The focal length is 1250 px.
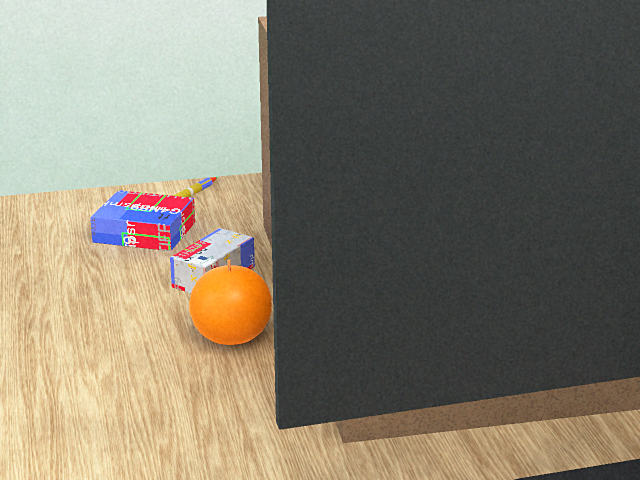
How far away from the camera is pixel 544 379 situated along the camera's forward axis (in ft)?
2.40

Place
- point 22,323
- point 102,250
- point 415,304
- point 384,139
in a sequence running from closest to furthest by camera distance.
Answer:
point 384,139
point 415,304
point 22,323
point 102,250

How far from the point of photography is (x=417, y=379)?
2.328 ft

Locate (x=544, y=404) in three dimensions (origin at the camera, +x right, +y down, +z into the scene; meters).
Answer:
(0.172, 0.126, 0.951)

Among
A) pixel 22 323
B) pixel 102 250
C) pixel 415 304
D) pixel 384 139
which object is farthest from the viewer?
pixel 102 250

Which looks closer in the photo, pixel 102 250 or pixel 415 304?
pixel 415 304

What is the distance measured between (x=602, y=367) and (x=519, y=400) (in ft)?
0.69

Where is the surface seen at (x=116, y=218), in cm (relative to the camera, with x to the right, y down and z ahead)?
(-20.2, -2.1, 123.4)

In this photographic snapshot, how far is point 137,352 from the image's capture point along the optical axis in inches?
41.48

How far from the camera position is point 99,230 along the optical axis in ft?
4.08

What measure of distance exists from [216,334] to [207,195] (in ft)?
1.14

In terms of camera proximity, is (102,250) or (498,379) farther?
(102,250)

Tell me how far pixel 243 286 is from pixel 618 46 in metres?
0.46

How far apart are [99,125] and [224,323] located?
699 mm

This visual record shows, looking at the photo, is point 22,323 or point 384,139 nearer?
point 384,139

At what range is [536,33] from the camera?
639 millimetres

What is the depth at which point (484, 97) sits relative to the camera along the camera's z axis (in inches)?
25.44

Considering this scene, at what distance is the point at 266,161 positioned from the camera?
48.08 inches

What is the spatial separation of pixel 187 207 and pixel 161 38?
17.17 inches

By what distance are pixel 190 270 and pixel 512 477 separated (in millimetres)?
384

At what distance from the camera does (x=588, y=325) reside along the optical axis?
2.376 ft

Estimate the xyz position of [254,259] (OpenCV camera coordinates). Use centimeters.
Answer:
(-6.3, 1.9, 119.6)

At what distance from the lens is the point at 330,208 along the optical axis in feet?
2.13
